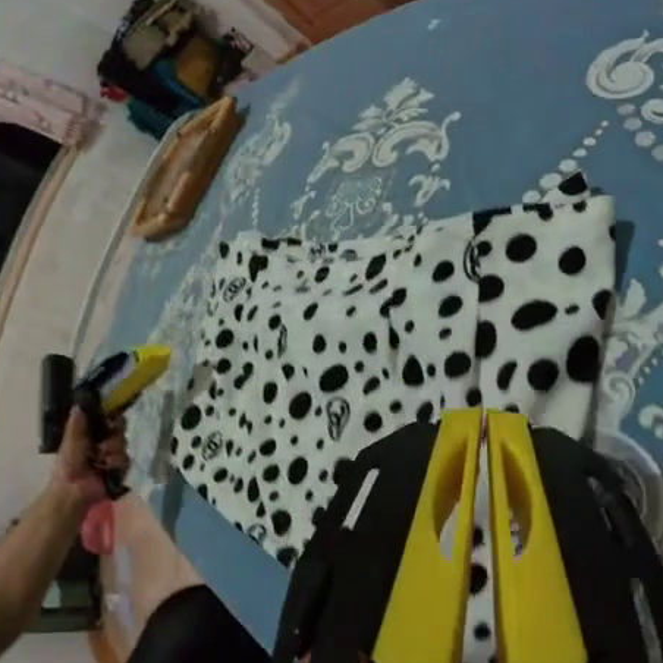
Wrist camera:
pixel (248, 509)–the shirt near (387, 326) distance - 25.1 cm.
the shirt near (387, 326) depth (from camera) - 34.6 cm.
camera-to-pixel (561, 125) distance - 32.2 cm.
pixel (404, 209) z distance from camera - 43.1 cm.
